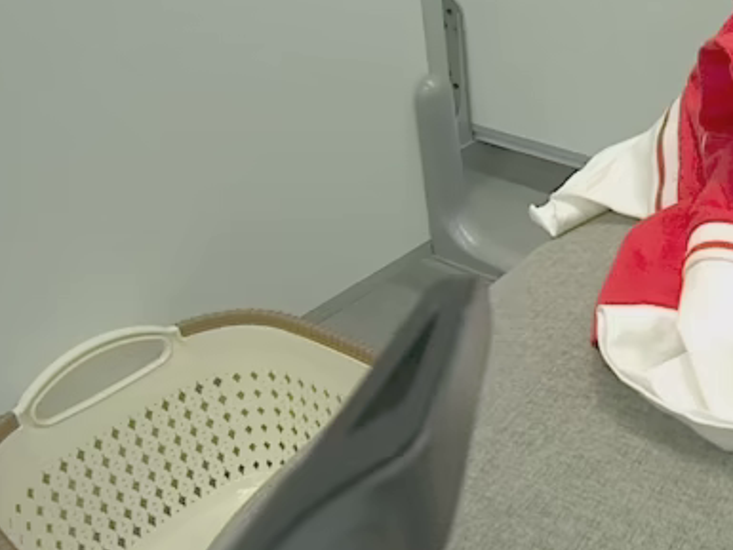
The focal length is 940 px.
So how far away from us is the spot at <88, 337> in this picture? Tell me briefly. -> The spot at <88, 337> sits about 71.6 cm away.
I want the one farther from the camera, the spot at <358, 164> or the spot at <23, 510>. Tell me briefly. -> The spot at <358, 164>, I'd say.
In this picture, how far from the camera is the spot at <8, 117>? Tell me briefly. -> Roughly 63.5 cm.
